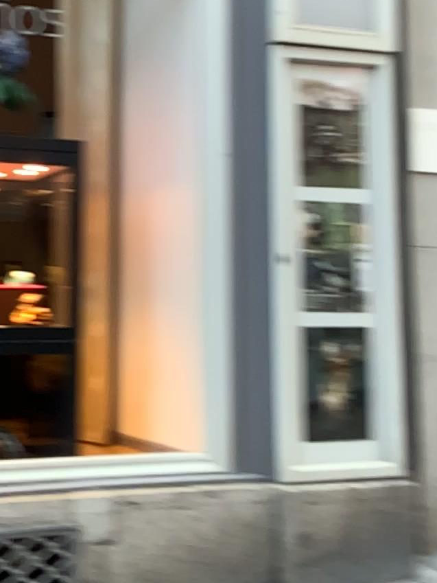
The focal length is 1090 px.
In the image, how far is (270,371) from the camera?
4.04m

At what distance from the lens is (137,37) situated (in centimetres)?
449

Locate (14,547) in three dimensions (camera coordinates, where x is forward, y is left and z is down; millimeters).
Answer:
(3543, 653, 807)

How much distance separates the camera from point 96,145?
4.41 metres

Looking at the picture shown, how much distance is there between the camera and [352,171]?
4337mm

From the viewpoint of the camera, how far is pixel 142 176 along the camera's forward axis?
4411 mm

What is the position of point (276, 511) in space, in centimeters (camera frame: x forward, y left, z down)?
(395, -20, 76)

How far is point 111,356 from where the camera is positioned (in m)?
4.44

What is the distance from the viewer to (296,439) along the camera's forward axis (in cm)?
413

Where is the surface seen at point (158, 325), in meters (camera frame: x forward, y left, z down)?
(4.30, 0.24, 0.13)

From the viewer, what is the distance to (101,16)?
4.54 m

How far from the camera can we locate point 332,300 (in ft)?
14.2
